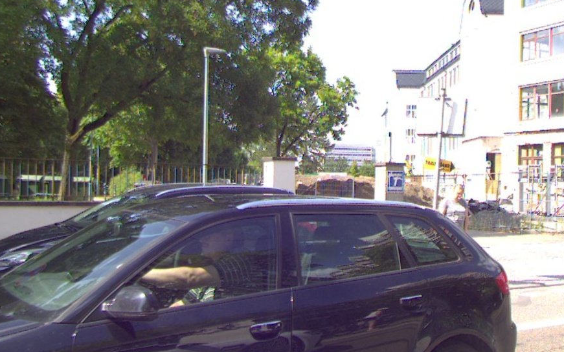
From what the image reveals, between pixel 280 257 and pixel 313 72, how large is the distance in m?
43.3

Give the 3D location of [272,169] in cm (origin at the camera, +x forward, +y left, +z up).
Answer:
(1380, 20, 13)

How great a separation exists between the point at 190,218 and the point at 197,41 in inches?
605

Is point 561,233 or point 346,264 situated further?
point 561,233

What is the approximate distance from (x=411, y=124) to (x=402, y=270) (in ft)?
26.0

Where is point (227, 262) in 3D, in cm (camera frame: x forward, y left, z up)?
(341, 29, -44)

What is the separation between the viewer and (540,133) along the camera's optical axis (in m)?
44.7

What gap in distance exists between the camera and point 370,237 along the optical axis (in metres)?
4.38

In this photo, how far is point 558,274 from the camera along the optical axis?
11184 mm

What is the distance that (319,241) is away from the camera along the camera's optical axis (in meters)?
3.23

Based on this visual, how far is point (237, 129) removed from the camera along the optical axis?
2169 cm

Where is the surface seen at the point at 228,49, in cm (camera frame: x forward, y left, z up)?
(1999, 165, 379)

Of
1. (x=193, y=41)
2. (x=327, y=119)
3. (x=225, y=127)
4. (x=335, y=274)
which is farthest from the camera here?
(x=327, y=119)

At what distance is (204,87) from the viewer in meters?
18.4

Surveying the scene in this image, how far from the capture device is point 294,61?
4405cm

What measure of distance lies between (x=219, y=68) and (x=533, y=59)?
109 feet

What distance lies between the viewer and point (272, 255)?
344 cm

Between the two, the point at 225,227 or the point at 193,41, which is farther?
the point at 193,41

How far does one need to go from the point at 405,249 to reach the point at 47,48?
15097 mm

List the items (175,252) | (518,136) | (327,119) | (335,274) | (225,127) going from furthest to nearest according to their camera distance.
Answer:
(518,136), (327,119), (225,127), (335,274), (175,252)

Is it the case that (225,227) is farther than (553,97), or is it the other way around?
(553,97)

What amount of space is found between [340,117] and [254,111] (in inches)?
922

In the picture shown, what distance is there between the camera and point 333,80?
44638mm
